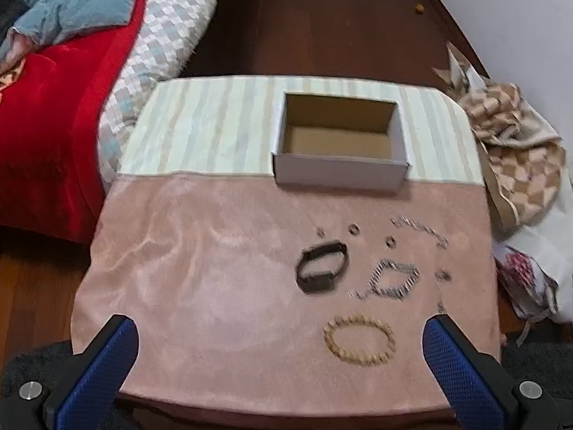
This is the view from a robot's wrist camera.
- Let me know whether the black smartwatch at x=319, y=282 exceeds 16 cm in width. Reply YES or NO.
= NO
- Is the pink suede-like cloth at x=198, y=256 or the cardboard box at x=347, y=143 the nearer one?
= pink suede-like cloth
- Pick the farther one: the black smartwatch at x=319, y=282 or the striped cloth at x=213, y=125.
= striped cloth
